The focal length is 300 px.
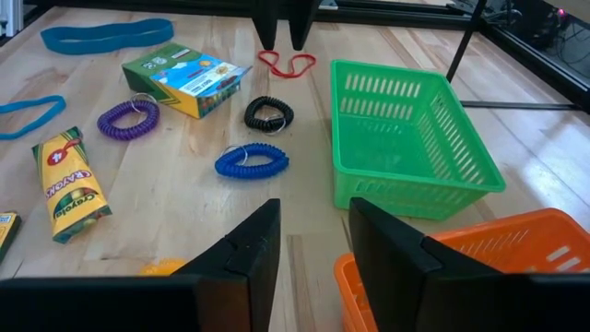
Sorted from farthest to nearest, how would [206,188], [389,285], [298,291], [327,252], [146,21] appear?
[146,21], [206,188], [327,252], [298,291], [389,285]

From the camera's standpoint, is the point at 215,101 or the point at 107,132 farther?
the point at 215,101

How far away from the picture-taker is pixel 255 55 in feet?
1.324

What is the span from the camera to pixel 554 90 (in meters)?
0.418

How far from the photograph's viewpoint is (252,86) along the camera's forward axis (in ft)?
1.150

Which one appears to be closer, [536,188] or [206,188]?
[206,188]

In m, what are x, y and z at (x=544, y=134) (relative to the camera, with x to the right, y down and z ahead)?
(0.285, -0.035, 0.340)

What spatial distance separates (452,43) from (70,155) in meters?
0.551

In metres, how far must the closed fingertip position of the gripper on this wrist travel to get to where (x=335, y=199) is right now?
0.123

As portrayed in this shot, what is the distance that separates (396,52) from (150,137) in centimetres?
37.1

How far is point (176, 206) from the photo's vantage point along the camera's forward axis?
8.84 inches

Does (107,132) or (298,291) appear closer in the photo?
(298,291)

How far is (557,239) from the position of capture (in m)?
0.181

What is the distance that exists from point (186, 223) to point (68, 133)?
12.2 centimetres

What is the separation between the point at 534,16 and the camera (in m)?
2.659

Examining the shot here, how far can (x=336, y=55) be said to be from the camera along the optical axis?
0.427 m

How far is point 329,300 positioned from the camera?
0.187 m

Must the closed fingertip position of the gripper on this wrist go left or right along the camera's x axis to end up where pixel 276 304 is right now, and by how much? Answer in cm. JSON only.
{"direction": "left", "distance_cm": 2.2}

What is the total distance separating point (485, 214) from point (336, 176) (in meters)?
0.144

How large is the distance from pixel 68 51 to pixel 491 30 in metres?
0.657

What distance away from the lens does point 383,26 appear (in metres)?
0.527

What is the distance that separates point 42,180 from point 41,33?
0.262m

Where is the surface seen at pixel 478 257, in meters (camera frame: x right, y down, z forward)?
(0.114, 0.058, 0.185)

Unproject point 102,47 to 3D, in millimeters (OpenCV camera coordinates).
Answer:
(-238, -145, 370)

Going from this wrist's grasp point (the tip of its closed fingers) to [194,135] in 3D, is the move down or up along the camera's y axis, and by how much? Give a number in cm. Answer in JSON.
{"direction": "up", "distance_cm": 4.6}

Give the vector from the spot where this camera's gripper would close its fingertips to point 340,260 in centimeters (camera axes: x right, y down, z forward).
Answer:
(1.2, 2.8, 3.6)

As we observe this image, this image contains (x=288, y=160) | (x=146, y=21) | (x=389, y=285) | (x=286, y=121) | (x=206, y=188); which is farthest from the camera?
(x=146, y=21)
